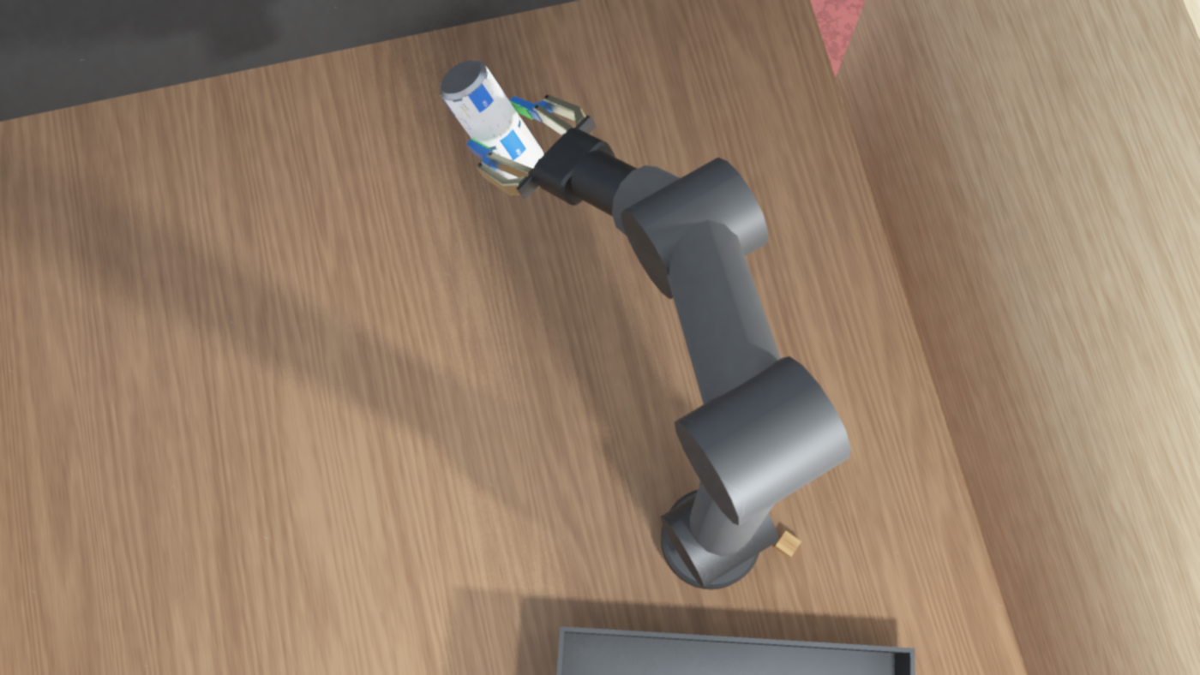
camera range to the cube near (787,544): 1.3 meters
the surface at (939,504) distance from viewpoint: 1.4 meters
est. distance the cube near (787,544) to the surface at (939,504): 0.2 meters
extra camera distance the surface at (1041,225) compared to the can near (488,113): 0.2 meters
3D distance between the can near (488,113) and the surface at (822,488): 0.6 meters
measured depth of the surface at (207,671): 1.3 meters
the surface at (626,633) z-depth: 1.3 meters
